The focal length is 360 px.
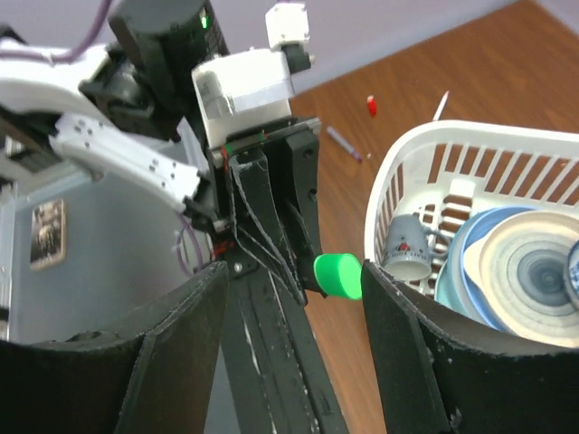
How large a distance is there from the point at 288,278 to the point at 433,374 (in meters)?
0.194

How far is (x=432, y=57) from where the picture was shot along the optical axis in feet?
2.462

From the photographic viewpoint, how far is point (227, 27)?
654 millimetres

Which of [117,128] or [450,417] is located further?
[117,128]

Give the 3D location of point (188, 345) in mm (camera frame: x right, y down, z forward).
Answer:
(-28, 32, 93)

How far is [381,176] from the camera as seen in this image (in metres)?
0.466

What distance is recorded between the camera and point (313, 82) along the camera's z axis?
791 mm

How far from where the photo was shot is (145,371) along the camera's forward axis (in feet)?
0.221

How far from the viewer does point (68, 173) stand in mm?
820

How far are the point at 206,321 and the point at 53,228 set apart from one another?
0.794 metres

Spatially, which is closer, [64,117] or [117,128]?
[117,128]

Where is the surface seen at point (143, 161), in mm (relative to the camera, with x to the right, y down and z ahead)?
(-214, -85, 494)

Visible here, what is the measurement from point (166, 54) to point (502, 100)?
2.168 feet

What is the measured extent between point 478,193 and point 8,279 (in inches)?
35.65

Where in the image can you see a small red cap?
(371, 105)

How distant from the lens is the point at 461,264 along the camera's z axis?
462mm

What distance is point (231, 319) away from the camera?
588 mm

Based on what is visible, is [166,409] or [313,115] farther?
[313,115]
